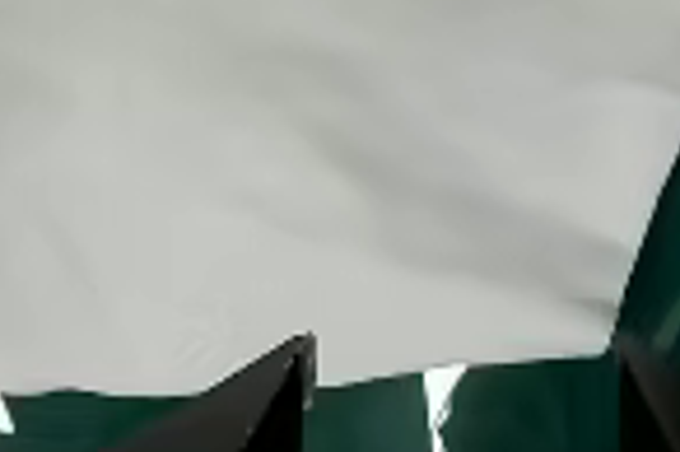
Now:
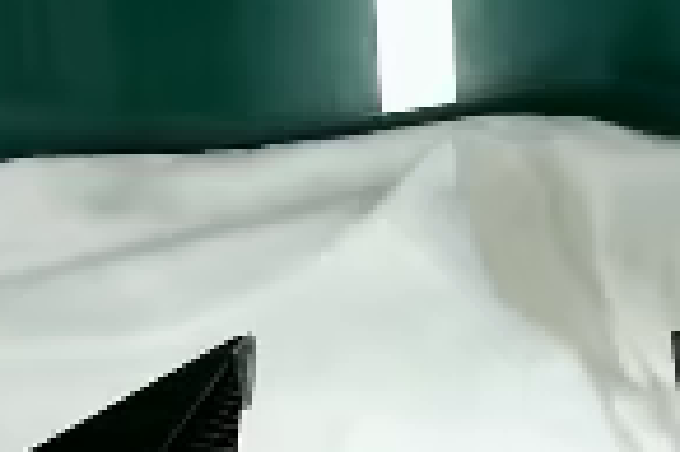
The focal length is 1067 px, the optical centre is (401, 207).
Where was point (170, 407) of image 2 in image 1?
on the gripper
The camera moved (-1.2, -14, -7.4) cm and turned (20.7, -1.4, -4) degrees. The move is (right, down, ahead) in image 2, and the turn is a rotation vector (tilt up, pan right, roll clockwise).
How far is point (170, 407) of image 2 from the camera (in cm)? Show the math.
In image 1: it moves with the camera, so can't triangulate
Estimated depth ≈ 13.8 cm
